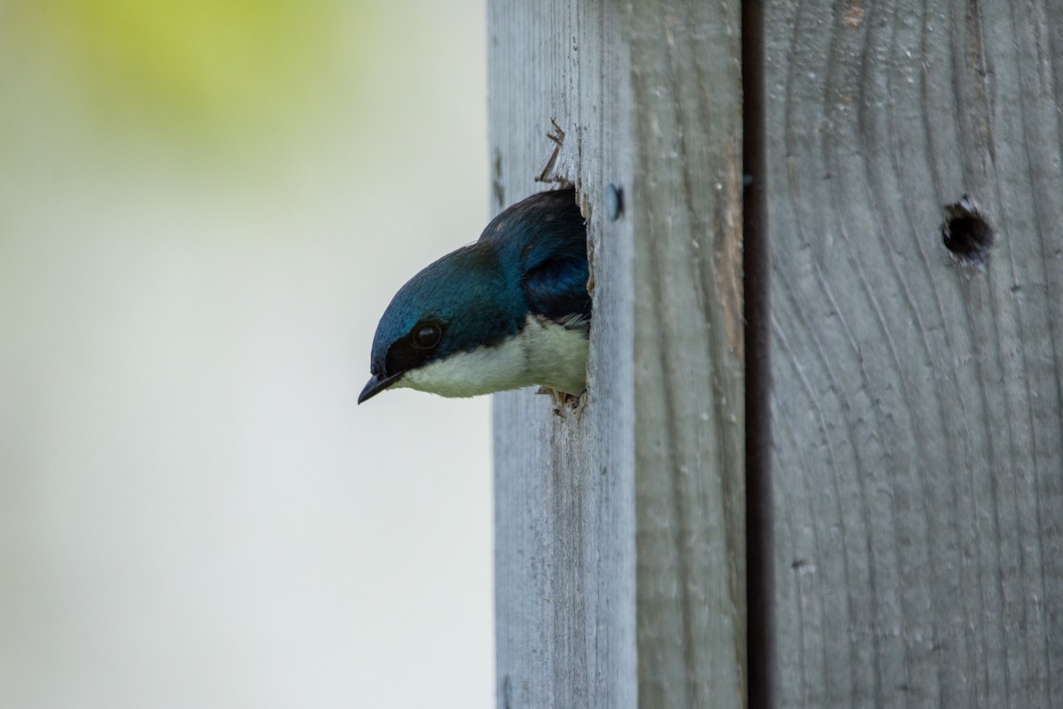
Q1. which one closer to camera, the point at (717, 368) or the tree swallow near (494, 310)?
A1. the point at (717, 368)

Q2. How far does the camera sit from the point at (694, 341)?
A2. 33.8 cm

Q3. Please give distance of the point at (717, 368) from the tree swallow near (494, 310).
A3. 10.1 cm

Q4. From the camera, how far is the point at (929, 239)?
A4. 34.5 cm

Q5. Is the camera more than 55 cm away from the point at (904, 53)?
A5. no

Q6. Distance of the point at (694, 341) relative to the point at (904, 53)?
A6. 6.1 cm

